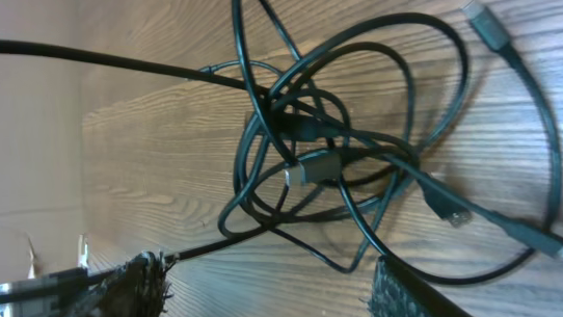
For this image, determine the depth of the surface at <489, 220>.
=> around 7.9 inches
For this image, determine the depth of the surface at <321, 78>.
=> around 11.6 inches
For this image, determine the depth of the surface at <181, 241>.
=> around 19.0 inches
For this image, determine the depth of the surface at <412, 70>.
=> around 9.4 inches
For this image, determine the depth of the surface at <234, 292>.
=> around 15.7 inches
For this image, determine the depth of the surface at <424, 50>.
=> around 9.1 inches
